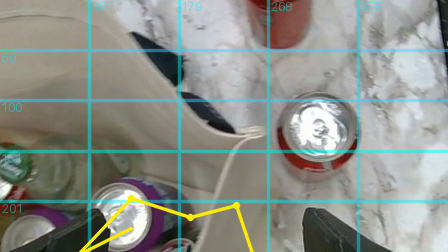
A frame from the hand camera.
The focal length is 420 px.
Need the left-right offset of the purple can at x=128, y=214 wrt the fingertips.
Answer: Left by 2.7 inches.
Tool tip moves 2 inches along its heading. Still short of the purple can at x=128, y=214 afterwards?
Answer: Yes.
